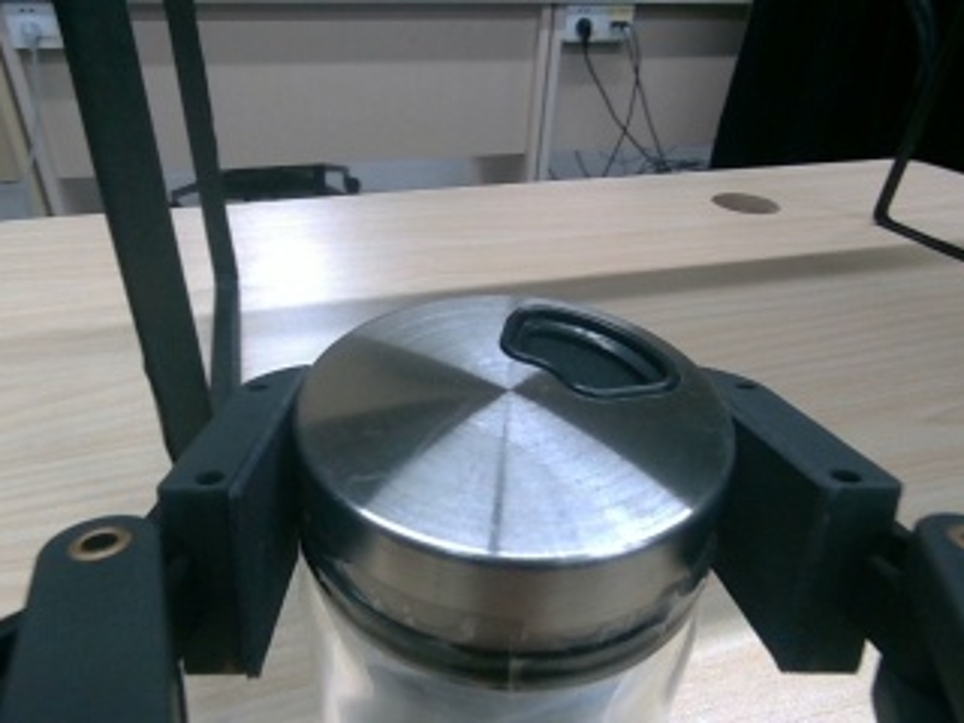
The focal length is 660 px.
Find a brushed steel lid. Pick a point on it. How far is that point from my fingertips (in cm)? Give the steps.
Where the fingertips would meet: at (493, 406), depth ≈ 11.4 cm
Brushed steel lid: at (513, 429), depth ≈ 8.1 cm
Forward = object depth - fingertip depth = 8.1 - 11.4 = -3.3 cm
Right of the fingertips ≈ 0.0 cm
Down from the fingertips ≈ 0.1 cm
Distance = sqrt(forward^2 + right^2 + down^2) = sqrt((-3.3)^2 + 0.0^2 + 0.1^2) = 3.3 cm
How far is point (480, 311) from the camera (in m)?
0.108
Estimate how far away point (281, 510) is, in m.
0.084
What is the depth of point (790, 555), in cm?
7.4
